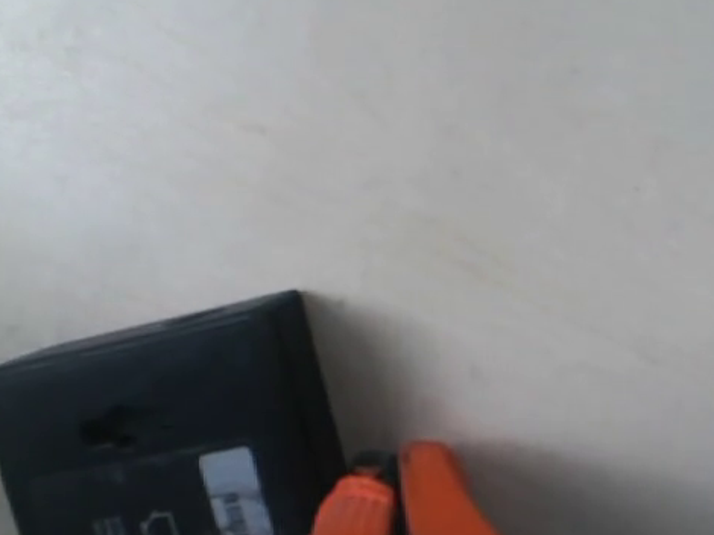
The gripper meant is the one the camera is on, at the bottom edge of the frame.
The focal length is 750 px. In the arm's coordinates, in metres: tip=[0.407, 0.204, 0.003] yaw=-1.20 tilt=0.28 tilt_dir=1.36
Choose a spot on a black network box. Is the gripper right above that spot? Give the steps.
Black network box: at (169, 453)
Spot straight below the gripper: (425, 466)
Error right in the picture ~ -0.036 m
Error up in the picture ~ 0.011 m
Picture right, in the arm's axes = (cos(yaw), sin(yaw)) = (cos(-1.20), sin(-1.20)) = (0.362, -0.932)
Picture up, in the arm's axes = (-sin(yaw), cos(yaw)) = (0.932, 0.362)
Move = error right * picture right + error up * picture up = -0.036 * (0.362, -0.932) + 0.011 * (0.932, 0.362) = (-0.003, 0.038) m
New position = tip + move = (0.407, 0.204) + (-0.003, 0.038) = (0.404, 0.242) m
Length of the move = sqrt((-0.003)**2 + 0.038**2) = 0.038 m
Lined up (within 0.02 m)? 0.038 >= 0.02, so no
